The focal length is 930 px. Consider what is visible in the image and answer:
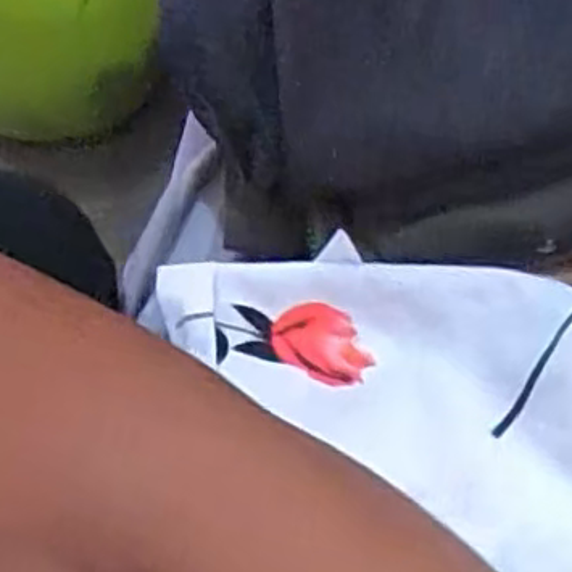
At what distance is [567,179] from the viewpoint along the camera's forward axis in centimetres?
48.5

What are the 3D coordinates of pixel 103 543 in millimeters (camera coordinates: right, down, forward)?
(-44, 62, 234)

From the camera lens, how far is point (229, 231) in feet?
1.66

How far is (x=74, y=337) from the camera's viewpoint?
23.3 centimetres

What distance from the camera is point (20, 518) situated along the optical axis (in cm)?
23.2

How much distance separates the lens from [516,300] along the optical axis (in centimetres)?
46.0

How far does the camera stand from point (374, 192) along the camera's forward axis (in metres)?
0.49

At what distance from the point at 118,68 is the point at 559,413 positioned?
696mm

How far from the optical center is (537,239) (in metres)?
0.50

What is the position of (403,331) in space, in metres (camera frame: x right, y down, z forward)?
(0.059, 0.022, 0.471)

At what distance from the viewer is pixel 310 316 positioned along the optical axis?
18.78 inches

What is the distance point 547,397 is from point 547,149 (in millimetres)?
130

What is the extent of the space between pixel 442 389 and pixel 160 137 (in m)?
0.67

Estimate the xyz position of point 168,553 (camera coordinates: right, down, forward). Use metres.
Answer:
(-0.028, 0.064, 0.234)

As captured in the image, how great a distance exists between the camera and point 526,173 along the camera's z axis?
481 millimetres
